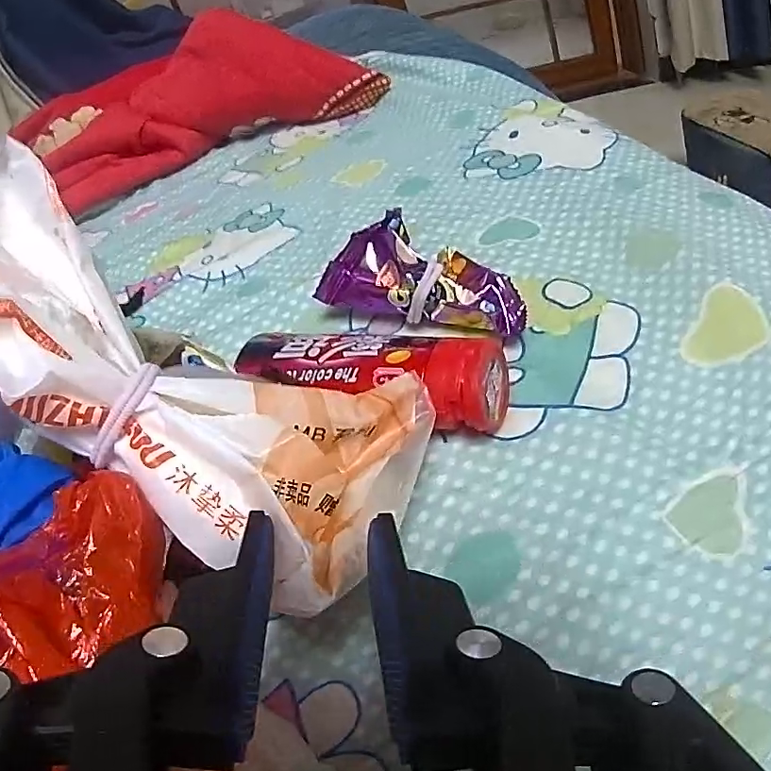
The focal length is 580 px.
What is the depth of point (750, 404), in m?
0.150
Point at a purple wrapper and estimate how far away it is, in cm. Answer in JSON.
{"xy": [379, 274], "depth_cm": 22.7}
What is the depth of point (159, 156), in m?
0.464
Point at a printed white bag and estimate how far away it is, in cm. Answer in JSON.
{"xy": [2, 312], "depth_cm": 12.7}
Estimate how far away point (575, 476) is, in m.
0.161
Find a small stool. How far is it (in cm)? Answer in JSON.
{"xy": [762, 150], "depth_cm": 76.4}
